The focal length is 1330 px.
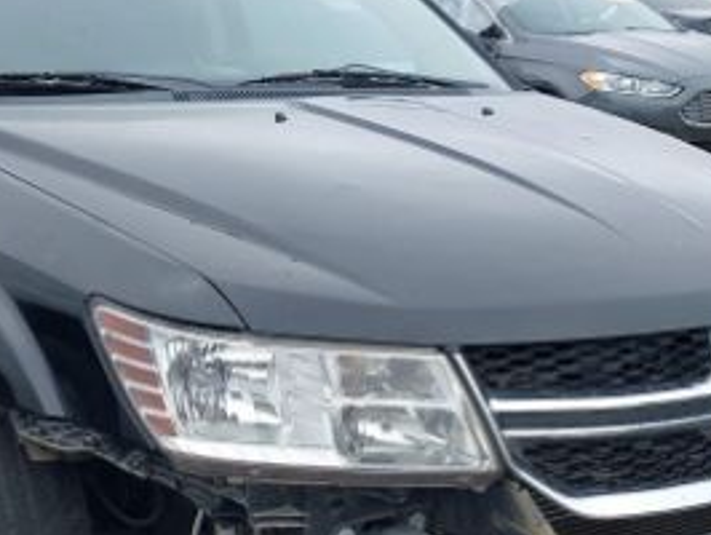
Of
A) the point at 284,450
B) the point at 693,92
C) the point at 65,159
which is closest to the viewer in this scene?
the point at 284,450

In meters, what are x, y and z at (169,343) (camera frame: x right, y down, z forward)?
(-0.26, 0.11, 1.86)

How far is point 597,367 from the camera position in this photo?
1915mm

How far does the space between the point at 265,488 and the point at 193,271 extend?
1.07 ft

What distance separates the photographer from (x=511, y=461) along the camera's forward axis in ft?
5.96

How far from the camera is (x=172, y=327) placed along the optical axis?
73.1 inches

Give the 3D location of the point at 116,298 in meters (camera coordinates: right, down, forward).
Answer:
(-0.35, 0.04, 1.92)

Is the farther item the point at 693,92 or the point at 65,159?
the point at 693,92

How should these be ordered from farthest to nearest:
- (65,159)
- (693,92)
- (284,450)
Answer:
1. (693,92)
2. (65,159)
3. (284,450)

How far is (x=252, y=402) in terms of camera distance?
1.82m

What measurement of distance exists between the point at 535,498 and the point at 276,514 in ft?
1.18

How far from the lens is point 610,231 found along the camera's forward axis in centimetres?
215

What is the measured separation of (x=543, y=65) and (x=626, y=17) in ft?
4.70

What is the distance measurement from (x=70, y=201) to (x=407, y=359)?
0.65m

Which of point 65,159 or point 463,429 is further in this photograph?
point 65,159

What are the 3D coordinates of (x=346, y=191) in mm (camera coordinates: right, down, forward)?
(-17, -125, 2213)

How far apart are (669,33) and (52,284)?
29.5 ft

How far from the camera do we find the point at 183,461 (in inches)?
71.3

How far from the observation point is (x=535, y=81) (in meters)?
9.51

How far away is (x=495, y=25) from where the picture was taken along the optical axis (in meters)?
10.2

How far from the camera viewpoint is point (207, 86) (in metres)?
2.87

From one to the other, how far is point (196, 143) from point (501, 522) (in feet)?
3.11

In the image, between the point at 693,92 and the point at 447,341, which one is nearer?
the point at 447,341
